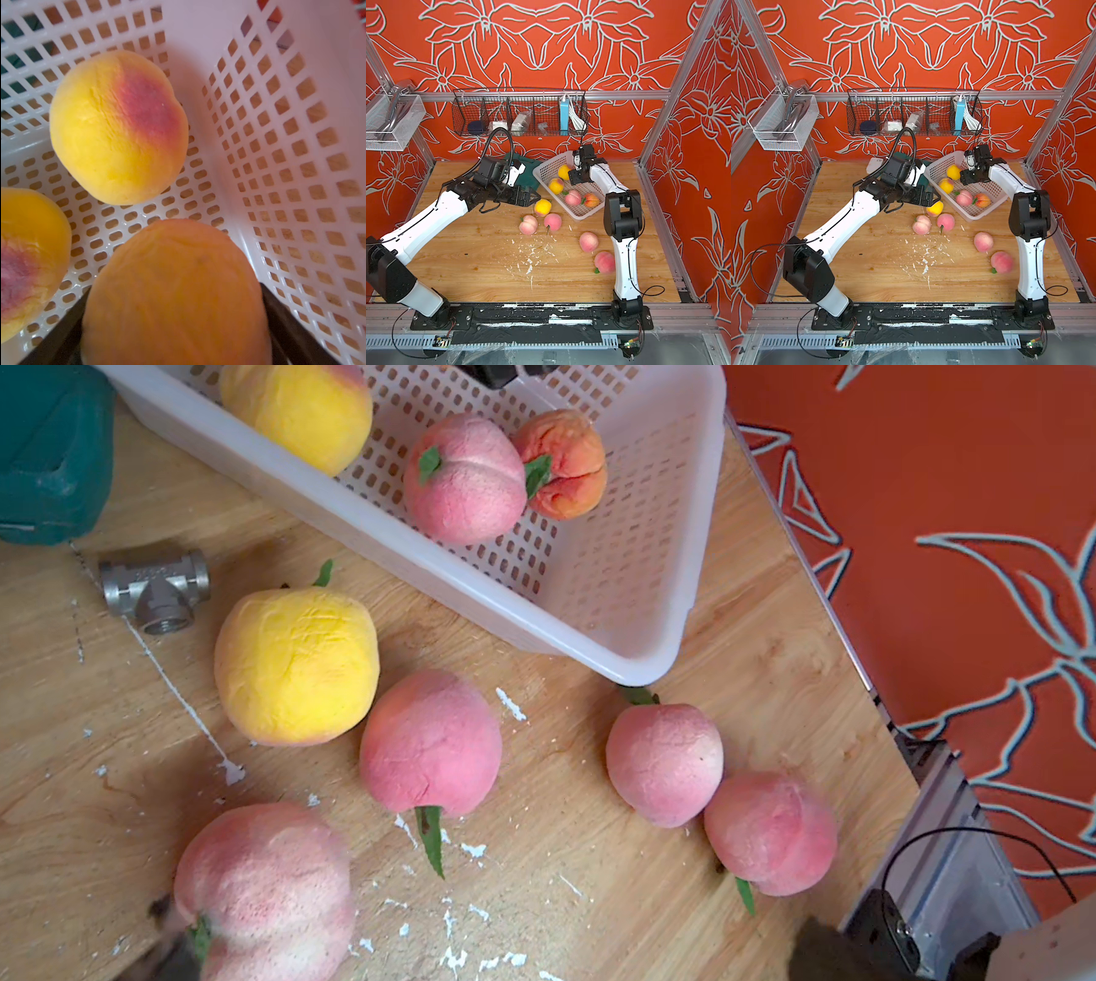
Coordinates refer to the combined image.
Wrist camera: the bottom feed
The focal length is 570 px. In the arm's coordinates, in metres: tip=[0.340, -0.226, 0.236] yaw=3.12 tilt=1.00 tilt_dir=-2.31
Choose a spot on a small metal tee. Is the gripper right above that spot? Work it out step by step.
Small metal tee: at (155, 592)
Going straight down, the gripper lands at: (106, 845)
Error right in the image ~ 0.006 m
Error up in the image ~ 0.108 m
Image right, in the arm's axes = (cos(yaw), sin(yaw)) = (cos(3.12), sin(3.12)) = (-1.000, 0.022)
Image up, in the arm's axes = (-sin(yaw), cos(yaw)) = (-0.022, -1.000)
Move = error right * image right + error up * image up = 0.006 * (-1.000, 0.022) + 0.108 * (-0.022, -1.000) = (-0.008, -0.108) m
Goal = tip + move = (0.340, -0.226) + (-0.008, -0.108) = (0.332, -0.334) m
Distance to move = sqrt((-0.008)**2 + (-0.108)**2) = 0.108 m
Lined up (within 0.02 m)? 0.108 >= 0.02, so no
